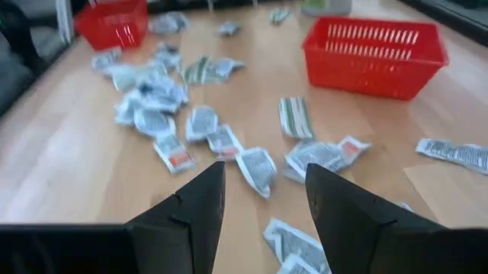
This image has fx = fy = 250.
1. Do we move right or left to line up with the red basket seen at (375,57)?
right
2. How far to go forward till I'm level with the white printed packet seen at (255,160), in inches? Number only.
4.8
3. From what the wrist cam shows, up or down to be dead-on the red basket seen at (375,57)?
up
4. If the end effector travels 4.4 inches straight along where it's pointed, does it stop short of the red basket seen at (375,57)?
Yes.
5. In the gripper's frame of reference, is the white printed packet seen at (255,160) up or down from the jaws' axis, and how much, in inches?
2.0 down
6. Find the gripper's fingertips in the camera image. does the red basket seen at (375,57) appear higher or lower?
Higher.
